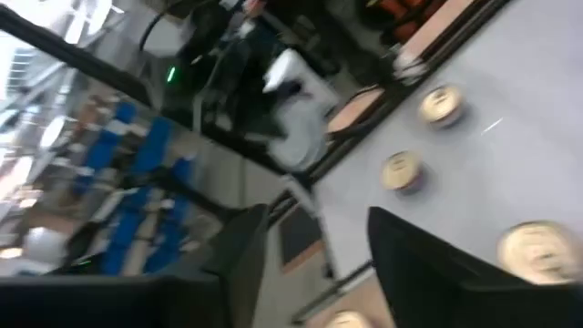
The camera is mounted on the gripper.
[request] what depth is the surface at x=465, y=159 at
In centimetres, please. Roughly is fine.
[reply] around 55 cm
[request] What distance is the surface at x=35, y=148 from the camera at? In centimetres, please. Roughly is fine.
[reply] around 369 cm
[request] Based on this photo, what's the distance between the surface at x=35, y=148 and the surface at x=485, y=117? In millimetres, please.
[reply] around 4788 mm
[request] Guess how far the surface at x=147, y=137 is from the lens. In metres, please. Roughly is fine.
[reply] around 4.29 m
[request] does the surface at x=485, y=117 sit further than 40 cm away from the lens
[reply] yes
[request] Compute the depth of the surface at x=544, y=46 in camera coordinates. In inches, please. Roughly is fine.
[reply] around 21 in
